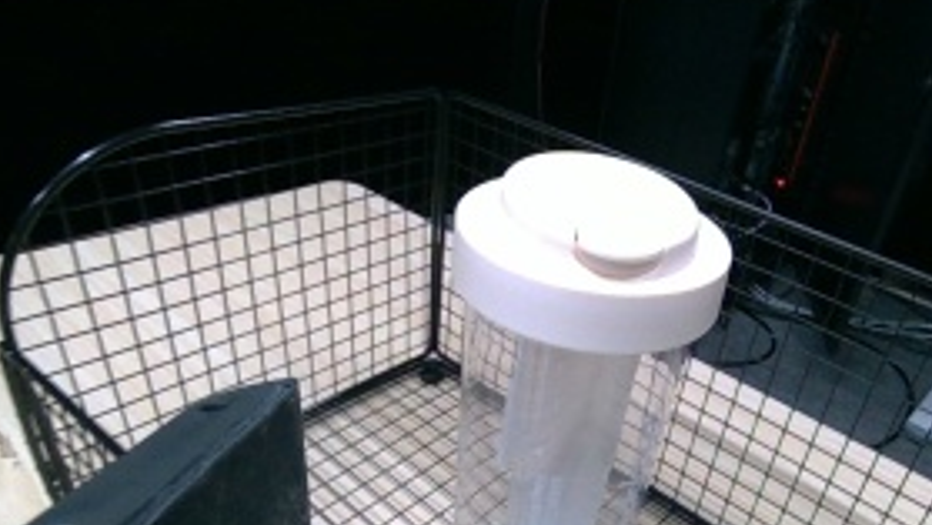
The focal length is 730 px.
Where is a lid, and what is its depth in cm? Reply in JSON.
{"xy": [592, 262], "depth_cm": 18.9}
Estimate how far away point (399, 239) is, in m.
0.573
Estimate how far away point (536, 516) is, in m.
0.241
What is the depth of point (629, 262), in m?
0.187
